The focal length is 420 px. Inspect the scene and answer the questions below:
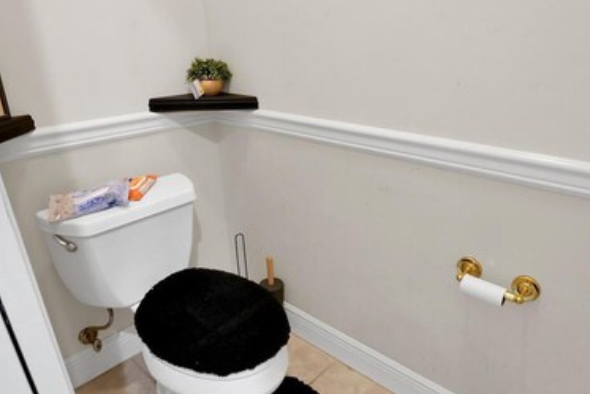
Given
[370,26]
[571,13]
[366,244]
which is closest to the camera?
[571,13]

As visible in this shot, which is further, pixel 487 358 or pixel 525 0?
pixel 487 358

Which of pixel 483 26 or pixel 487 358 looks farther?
pixel 487 358

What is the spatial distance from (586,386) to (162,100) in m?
1.49

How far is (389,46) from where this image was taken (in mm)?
1089

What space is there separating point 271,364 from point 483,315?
59 cm

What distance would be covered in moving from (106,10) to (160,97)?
0.30 m

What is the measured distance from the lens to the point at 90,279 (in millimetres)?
1295

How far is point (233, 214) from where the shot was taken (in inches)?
70.6

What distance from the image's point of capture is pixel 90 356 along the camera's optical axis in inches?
62.4

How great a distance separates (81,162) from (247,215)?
613mm

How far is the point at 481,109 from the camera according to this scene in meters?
0.97

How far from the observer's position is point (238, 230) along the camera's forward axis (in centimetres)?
181

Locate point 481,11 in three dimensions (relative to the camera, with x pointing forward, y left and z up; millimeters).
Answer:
(916, -417, 409)

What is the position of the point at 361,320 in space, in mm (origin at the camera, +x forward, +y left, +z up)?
(1470, -241, -436)

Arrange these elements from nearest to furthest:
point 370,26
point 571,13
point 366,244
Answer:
point 571,13 → point 370,26 → point 366,244

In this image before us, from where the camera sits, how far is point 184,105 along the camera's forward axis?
1.47 meters

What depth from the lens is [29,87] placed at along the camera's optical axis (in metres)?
1.26

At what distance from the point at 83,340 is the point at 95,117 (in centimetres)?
76

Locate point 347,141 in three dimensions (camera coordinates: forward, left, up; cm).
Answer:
(126, -16, 16)

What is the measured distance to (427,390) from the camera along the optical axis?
1.33 m

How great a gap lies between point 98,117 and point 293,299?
95 cm

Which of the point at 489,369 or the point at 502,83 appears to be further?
the point at 489,369
